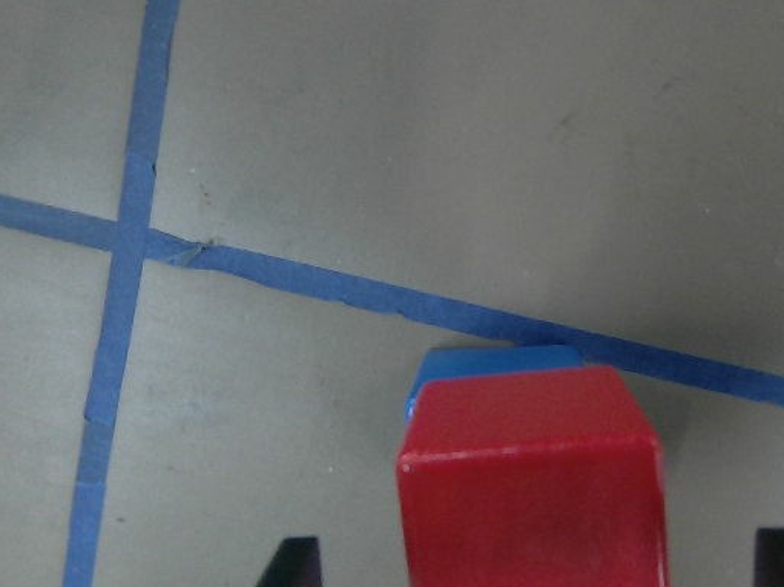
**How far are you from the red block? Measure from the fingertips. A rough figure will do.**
3 cm

